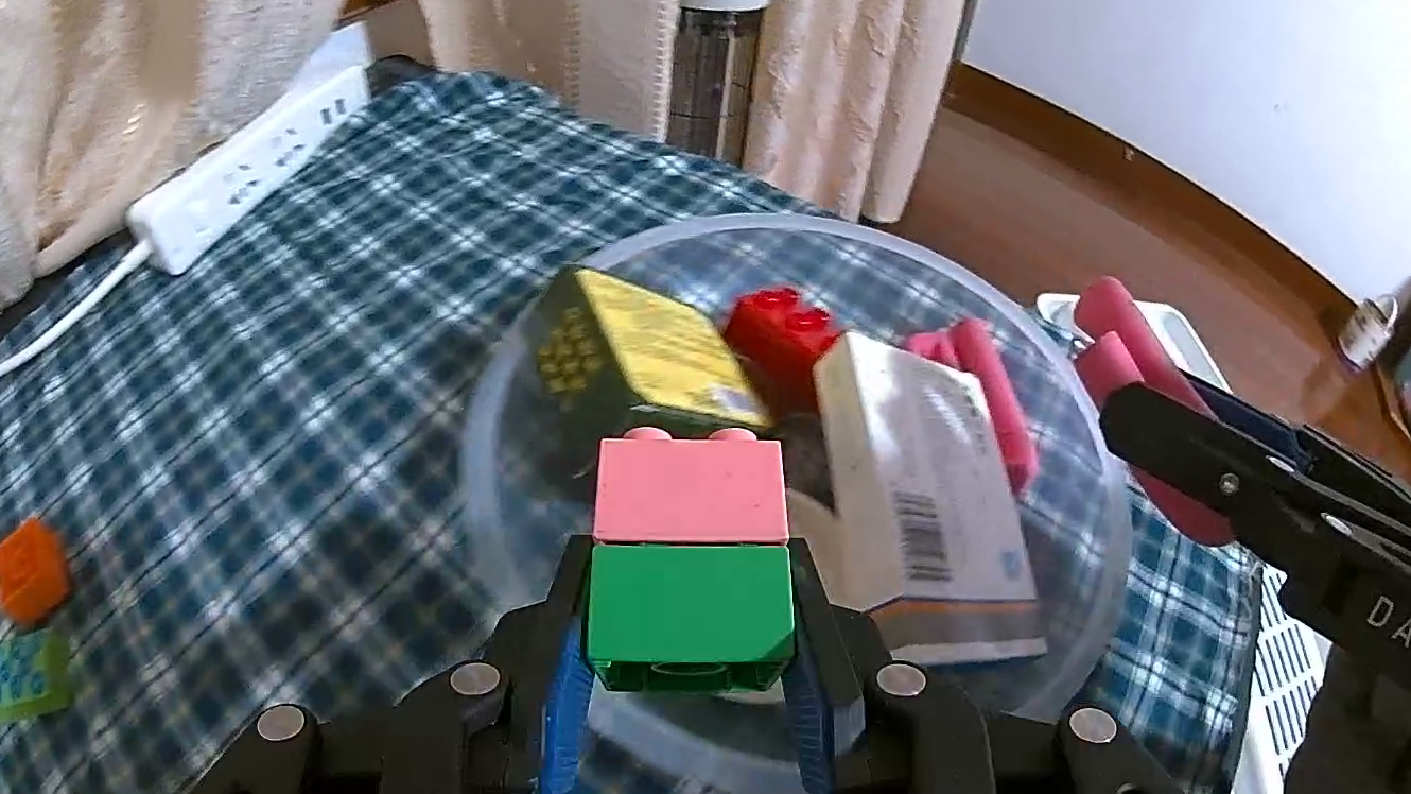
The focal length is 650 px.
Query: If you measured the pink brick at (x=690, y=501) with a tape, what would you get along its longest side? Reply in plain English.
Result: Maybe 1.2 inches.
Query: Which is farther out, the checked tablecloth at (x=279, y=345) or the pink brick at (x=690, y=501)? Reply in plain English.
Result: The checked tablecloth is more distant.
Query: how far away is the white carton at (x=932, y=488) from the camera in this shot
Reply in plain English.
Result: Looks like 6.9 inches.
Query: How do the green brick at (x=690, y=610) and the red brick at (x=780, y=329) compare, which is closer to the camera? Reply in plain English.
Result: The green brick is nearer.
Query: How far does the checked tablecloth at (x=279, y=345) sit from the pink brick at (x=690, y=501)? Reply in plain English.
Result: Straight line: 9.4 inches.
